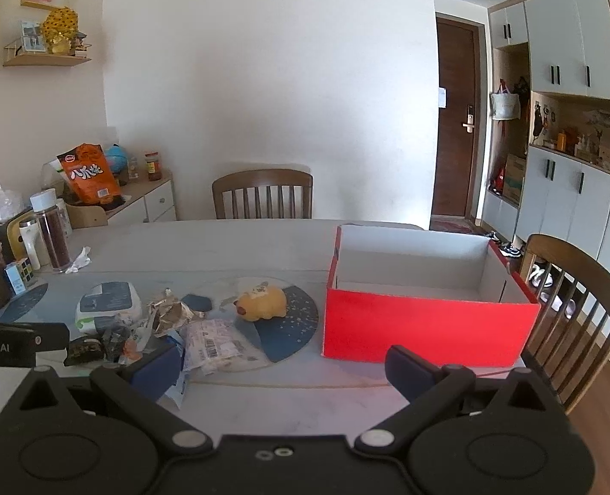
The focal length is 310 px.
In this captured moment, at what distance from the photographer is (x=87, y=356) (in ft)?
1.174

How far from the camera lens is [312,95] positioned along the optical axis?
1318 millimetres

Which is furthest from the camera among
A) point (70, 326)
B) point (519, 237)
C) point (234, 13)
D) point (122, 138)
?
point (519, 237)

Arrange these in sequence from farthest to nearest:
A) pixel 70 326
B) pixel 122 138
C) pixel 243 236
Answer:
1. pixel 122 138
2. pixel 243 236
3. pixel 70 326

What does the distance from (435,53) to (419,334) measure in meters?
1.405

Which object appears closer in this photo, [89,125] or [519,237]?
[89,125]

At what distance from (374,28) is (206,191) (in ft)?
3.714

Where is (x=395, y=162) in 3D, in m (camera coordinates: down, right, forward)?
(-0.410, 0.430, 1.439)

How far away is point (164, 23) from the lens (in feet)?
3.724

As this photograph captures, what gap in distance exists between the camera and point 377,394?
343mm

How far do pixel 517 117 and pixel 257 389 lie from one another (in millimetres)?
3252

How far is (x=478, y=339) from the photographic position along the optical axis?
347 millimetres

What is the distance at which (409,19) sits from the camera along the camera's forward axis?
1.134 m

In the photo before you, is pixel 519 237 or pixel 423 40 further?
pixel 519 237

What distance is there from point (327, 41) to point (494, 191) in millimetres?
2320

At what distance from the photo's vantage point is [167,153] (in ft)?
4.671

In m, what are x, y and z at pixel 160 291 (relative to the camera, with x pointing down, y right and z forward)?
(0.081, -0.274, 0.554)

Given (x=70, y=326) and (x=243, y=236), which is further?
(x=243, y=236)

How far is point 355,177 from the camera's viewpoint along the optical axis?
4.859 feet

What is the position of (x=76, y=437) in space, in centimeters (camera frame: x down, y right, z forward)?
(3.7, -4.5, 4.3)

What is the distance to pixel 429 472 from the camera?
0.042 m

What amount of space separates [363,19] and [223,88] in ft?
2.352

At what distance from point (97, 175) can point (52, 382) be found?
106.8 cm
